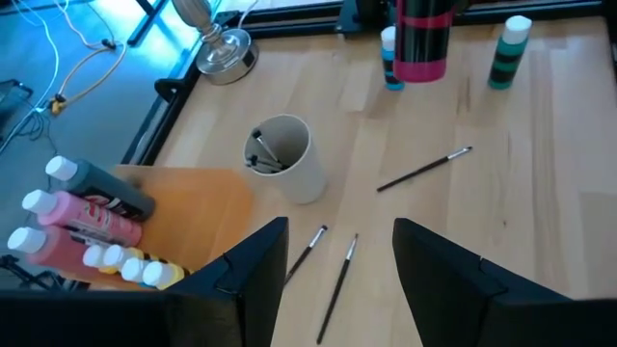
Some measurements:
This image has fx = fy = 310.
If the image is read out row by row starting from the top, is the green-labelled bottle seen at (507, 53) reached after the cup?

no

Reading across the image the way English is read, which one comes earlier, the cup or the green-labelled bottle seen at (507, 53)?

the cup

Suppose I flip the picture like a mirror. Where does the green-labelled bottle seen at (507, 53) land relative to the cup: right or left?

left

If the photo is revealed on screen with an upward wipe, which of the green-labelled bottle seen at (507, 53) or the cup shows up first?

the cup

